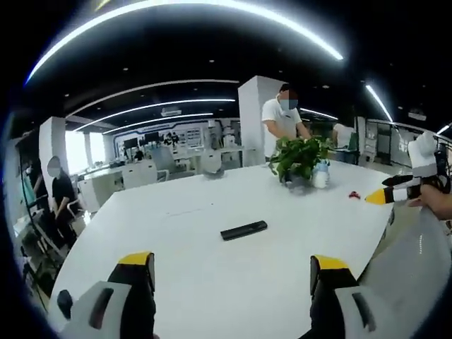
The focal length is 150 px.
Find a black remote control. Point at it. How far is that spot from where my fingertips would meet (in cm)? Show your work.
Where the fingertips would meet: pixel (230, 238), depth ~ 12.4 cm
Black remote control: pixel (244, 229), depth ~ 44.6 cm
Forward = object depth - fingertip depth = 44.6 - 12.4 = 32.2 cm
Right of the fingertips ~ 3.7 cm
Down from the fingertips ~ 10.3 cm
Distance = sqrt(forward**2 + right**2 + down**2) = sqrt(32.2**2 + 3.7**2 + 10.3**2) = 34.0 cm
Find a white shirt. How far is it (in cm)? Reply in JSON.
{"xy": [281, 124], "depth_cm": 139.7}
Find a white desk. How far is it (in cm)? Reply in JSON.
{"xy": [183, 275], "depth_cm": 28.6}
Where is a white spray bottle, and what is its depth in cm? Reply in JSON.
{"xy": [323, 176], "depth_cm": 69.7}
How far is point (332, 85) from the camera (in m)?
2.222
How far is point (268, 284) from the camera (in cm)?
25.6
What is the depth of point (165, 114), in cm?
429.5
